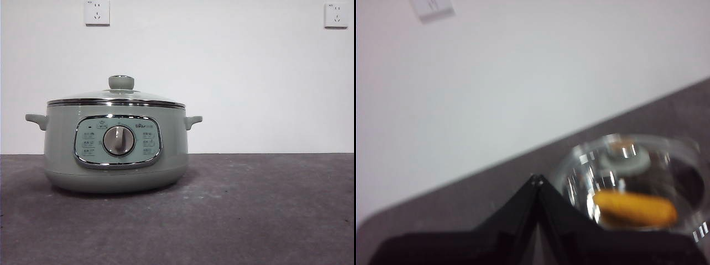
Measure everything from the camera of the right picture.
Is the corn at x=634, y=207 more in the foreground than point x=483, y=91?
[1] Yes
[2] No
[1]
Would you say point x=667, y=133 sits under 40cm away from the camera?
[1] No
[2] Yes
[1]
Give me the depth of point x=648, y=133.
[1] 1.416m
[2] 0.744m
[2]
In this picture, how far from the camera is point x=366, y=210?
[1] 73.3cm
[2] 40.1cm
[1]
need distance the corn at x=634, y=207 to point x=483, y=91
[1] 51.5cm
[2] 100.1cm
[1]
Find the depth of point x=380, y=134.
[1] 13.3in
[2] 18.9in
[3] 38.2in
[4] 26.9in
[4]
